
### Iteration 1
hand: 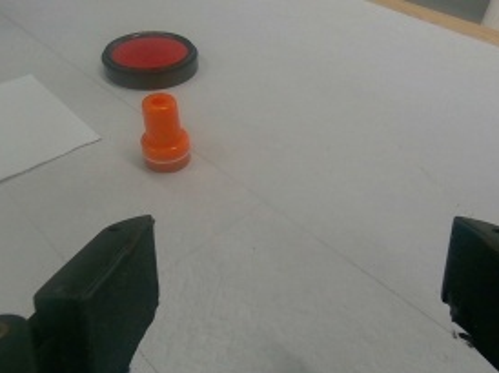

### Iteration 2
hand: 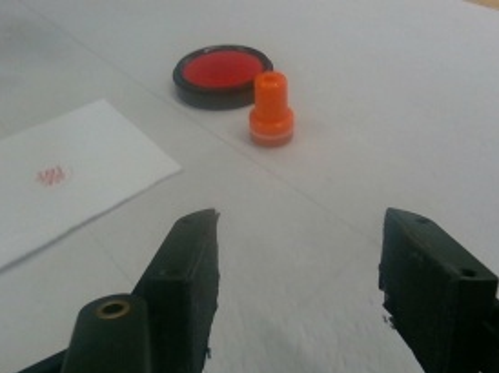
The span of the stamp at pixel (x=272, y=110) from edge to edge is 23 mm.
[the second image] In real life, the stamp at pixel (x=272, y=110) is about 40 mm long.
